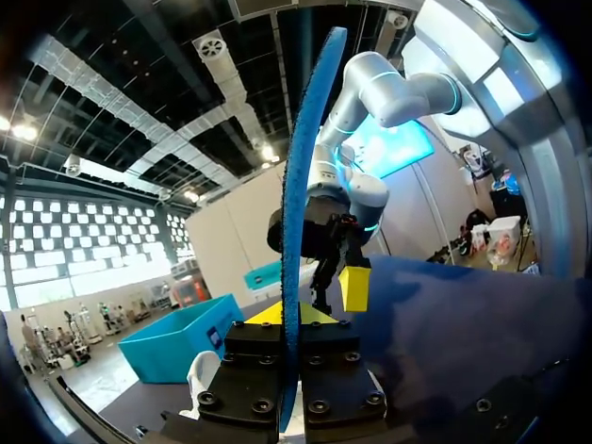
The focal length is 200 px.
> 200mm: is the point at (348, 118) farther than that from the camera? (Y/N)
Y
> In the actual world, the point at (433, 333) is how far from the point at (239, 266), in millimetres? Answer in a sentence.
Taking depth into account, the point at (433, 333) and the point at (239, 266) are 2423mm apart.
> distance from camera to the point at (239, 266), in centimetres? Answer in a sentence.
The camera is separated from the point at (239, 266) by 242.7cm.
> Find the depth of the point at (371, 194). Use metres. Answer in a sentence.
The camera sees the point at (371, 194) at a depth of 0.357m.
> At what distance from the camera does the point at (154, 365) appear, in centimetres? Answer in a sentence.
The point at (154, 365) lies at roughly 30.9cm from the camera.
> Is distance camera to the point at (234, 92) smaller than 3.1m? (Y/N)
N
